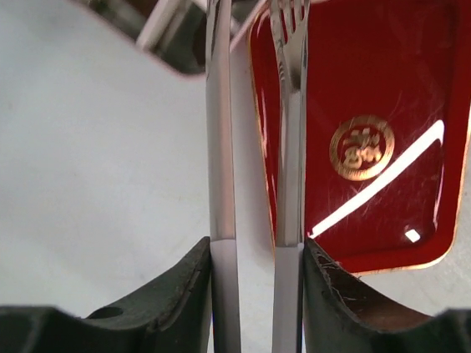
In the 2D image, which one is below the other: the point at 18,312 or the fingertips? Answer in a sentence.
In the 2D image, the point at 18,312 is below the fingertips.
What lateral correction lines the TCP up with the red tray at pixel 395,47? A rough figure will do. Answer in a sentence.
The lateral shift required before the jaws line up with the red tray at pixel 395,47 is 10 cm to the right.
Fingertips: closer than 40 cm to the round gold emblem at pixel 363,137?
yes
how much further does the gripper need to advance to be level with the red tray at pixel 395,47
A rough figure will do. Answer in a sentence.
Along the gripper's pointing direction, the red tray at pixel 395,47 lies ahead of the fingertips by 18 cm.
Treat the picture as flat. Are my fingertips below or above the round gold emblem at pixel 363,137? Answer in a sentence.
In the picture, the fingertips are below the round gold emblem at pixel 363,137.
